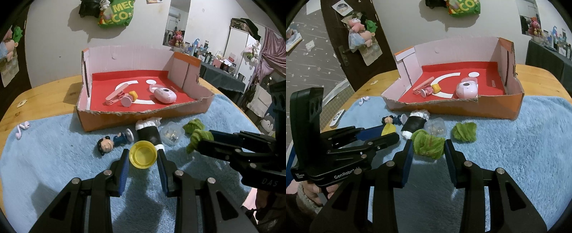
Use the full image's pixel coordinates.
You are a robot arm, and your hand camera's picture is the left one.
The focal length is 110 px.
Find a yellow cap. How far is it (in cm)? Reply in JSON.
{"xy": [143, 154], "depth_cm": 11.4}
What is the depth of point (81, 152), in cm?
13.6
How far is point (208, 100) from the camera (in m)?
0.202
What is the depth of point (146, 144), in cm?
11.7
